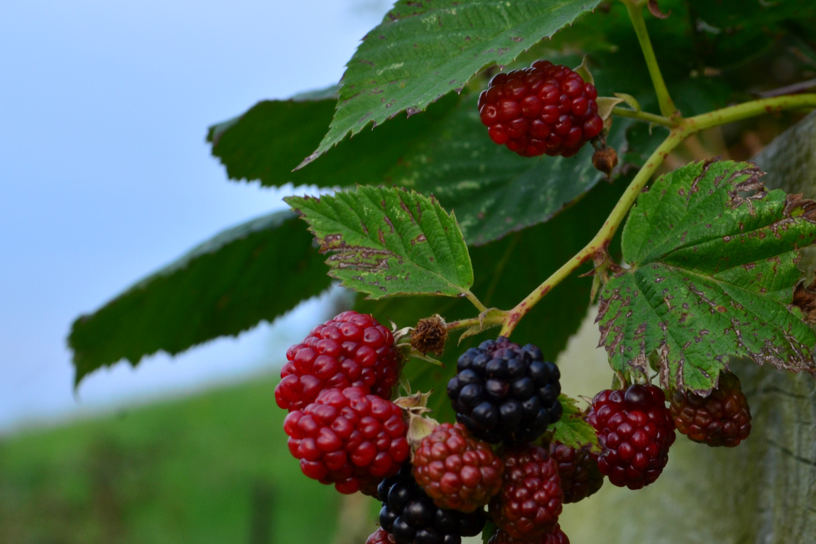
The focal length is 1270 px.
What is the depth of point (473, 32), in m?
0.205
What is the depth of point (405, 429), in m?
0.178
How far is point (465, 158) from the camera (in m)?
0.255
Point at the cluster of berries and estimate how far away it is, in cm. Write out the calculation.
Location: (477, 457)
Opposite edges: (289, 443), (739, 443)
Apparent size = 739 - 289 = 450 px
True size ≈ 6.3 cm
Depth = focal length × true size / apparent size = 1270 × 6.3 / 450 = 17.8 cm
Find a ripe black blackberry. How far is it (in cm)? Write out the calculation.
Location: (505, 392)
Opposite edges: (451, 377), (563, 409)
Apparent size = √((563 - 451)² + (409 - 377)²) = 116 px
True size ≈ 1.6 cm
Depth = focal length × true size / apparent size = 1270 × 1.6 / 116 = 17.5 cm
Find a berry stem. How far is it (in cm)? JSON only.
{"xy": [642, 181], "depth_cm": 20.1}
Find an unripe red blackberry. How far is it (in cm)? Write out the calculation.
Location: (339, 360)
Opposite edges: (274, 390), (392, 340)
Apparent size = √((392 - 274)² + (390 - 340)²) = 128 px
True size ≈ 1.8 cm
Depth = focal length × true size / apparent size = 1270 × 1.8 / 128 = 17.9 cm
